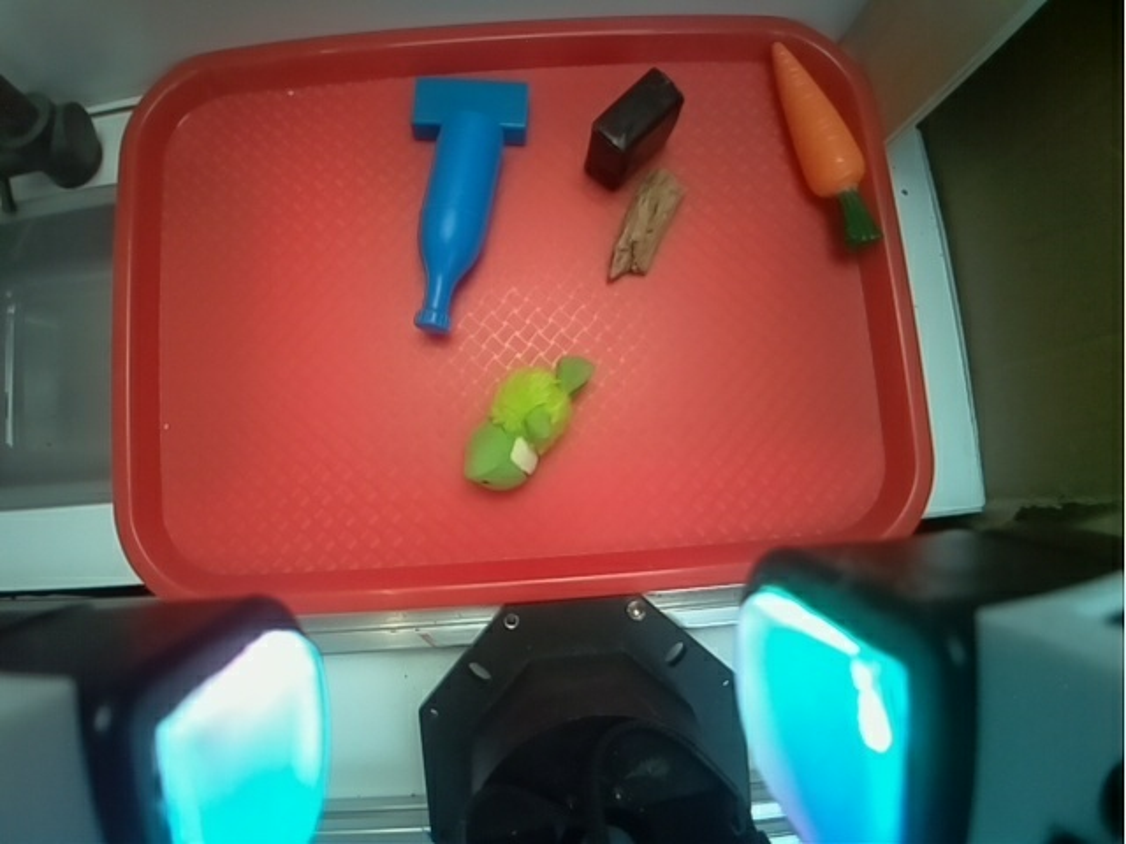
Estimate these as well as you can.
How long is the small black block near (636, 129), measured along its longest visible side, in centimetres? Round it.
6

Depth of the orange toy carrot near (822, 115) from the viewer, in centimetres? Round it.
29

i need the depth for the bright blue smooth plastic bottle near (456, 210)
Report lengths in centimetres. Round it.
28

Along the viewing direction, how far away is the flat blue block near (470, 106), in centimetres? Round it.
29

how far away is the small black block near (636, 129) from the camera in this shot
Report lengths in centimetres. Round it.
27

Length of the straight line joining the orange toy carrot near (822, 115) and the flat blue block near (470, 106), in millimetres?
183

